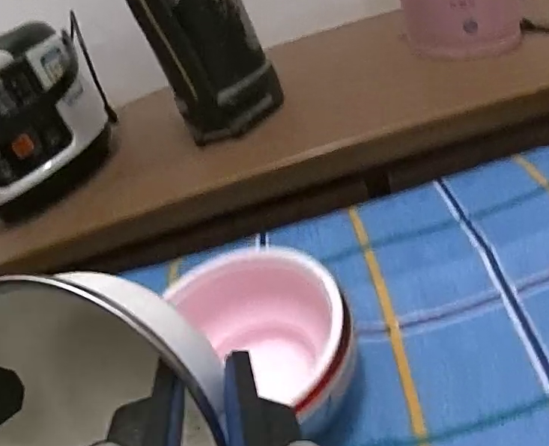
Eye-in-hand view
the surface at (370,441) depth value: 21.6 centimeters
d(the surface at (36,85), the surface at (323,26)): 46.2 centimeters
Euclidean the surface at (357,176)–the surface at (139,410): 33.8 centimeters
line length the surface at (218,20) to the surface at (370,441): 37.5 centimeters
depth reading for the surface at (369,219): 36.0 centimeters
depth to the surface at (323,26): 69.9 centimeters
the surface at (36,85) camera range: 43.1 centimeters
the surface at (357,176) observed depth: 40.1 centimeters
